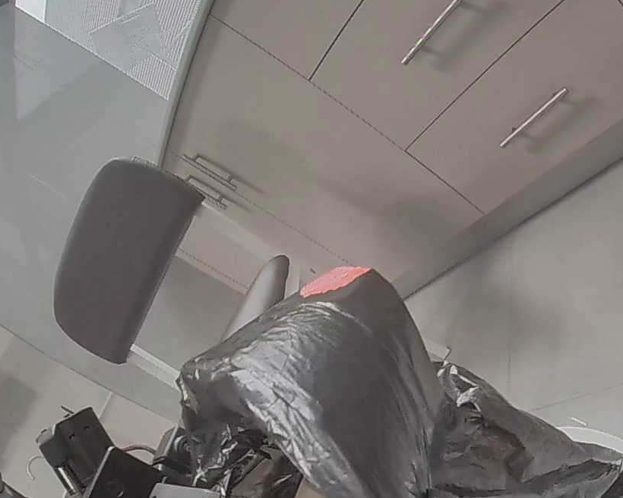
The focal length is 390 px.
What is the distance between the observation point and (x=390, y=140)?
0.738 meters

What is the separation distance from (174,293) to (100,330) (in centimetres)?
55.5

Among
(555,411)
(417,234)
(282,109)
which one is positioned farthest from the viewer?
(417,234)

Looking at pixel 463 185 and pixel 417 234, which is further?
pixel 417 234

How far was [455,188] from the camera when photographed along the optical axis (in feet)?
2.493

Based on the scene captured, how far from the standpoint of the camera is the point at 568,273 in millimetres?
603

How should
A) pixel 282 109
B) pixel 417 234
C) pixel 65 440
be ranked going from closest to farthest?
pixel 65 440 → pixel 282 109 → pixel 417 234

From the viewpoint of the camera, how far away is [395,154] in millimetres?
758

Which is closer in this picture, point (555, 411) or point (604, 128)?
point (555, 411)

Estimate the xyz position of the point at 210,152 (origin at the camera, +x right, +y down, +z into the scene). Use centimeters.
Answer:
(-23.8, -22.4, 93.1)

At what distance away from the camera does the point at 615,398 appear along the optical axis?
0.393 meters

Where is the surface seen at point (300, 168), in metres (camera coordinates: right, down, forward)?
(-0.026, -0.176, 0.871)

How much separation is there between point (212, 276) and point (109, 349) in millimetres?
581

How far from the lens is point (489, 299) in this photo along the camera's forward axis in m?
0.785

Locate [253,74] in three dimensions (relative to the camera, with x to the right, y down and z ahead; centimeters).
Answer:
(-12.0, -33.1, 74.1)

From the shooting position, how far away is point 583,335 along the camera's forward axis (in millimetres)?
502

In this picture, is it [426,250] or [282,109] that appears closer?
[282,109]

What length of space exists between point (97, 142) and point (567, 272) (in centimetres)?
149.6

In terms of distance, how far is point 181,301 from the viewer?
1.305 m

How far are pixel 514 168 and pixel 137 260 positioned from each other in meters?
0.725

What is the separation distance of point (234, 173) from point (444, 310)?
0.613 m

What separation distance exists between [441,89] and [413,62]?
6.6 cm

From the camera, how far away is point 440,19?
20.67 inches
